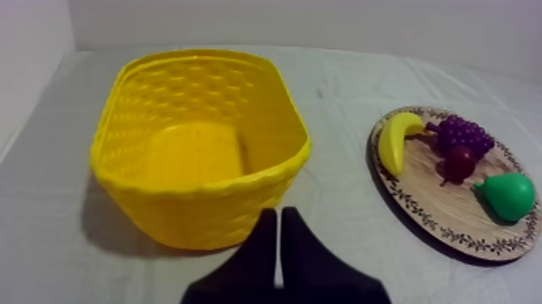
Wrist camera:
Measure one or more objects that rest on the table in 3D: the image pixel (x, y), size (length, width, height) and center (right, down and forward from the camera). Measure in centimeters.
yellow plastic basket: [192, 146], [23.7, 19.5, 11.5], [-7.7, -1.1, 33.5] cm

